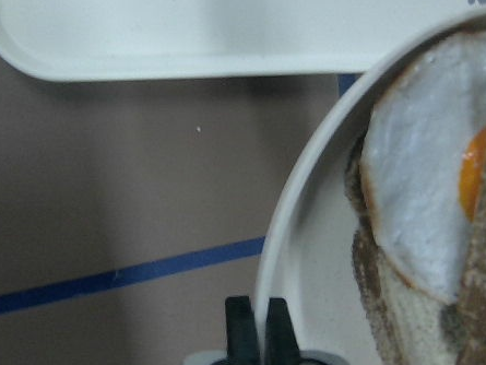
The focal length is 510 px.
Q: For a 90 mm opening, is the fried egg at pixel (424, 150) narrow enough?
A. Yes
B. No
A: A.
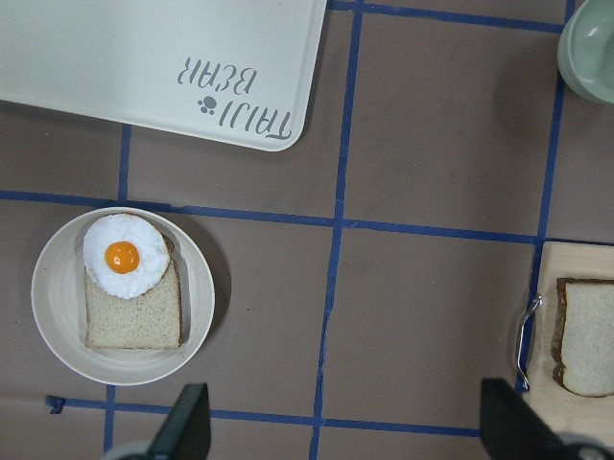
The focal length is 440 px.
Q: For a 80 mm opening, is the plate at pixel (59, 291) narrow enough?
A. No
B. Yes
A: A.
